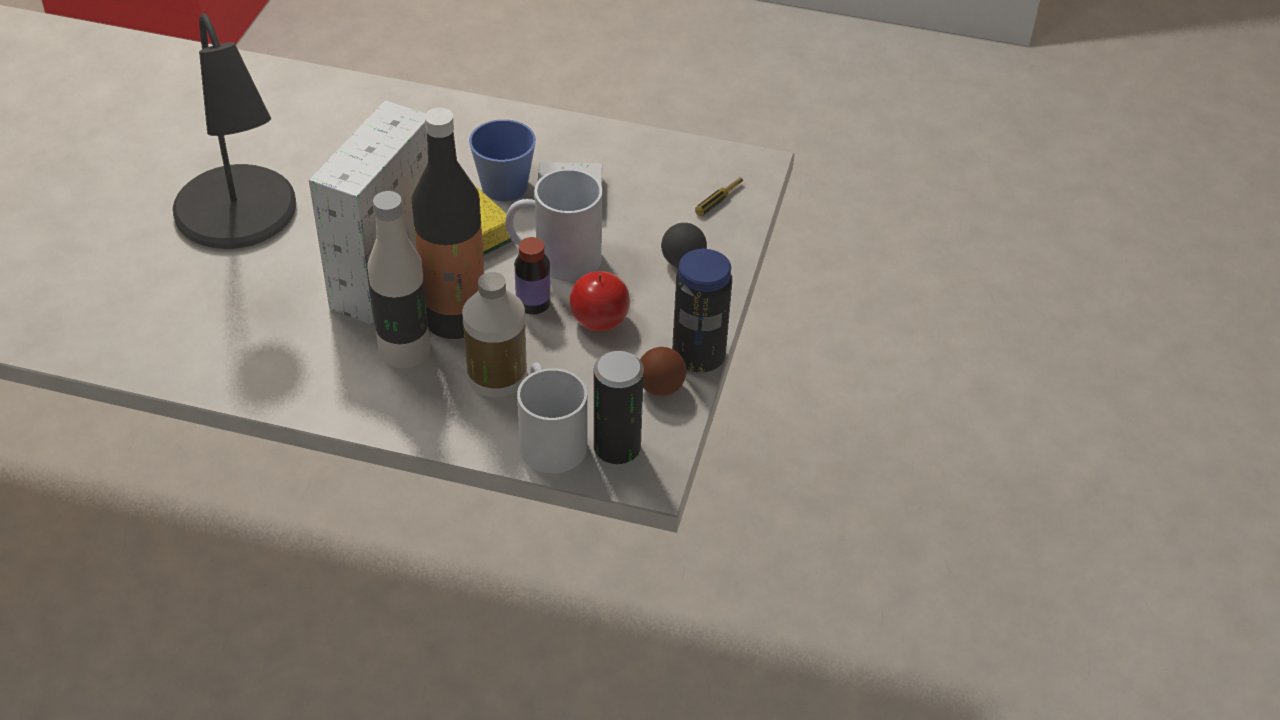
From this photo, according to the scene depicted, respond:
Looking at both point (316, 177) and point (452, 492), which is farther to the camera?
point (452, 492)

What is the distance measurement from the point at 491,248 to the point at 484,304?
257 mm

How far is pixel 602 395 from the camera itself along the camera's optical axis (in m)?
1.725

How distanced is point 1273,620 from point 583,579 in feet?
3.612

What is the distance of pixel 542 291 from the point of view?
1.940m

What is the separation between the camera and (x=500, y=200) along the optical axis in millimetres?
2102

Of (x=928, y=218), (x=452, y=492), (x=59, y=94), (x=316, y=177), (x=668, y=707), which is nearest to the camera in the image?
(x=316, y=177)

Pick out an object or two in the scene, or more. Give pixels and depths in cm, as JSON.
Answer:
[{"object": "mug", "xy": [552, 435], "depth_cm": 174.6}]

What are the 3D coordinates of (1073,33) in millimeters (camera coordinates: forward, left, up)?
(3694, -981, 739)

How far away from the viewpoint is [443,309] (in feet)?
6.220

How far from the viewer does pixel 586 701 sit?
8.086 ft

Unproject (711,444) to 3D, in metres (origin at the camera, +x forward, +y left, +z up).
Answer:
(2.823, -0.124, -0.146)

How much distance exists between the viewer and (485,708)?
2.452m

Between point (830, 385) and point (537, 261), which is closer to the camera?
point (537, 261)

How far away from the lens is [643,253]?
204.1cm

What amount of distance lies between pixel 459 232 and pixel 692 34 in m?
1.960

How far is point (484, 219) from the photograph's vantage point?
202.3 centimetres

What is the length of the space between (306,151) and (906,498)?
3.882 ft
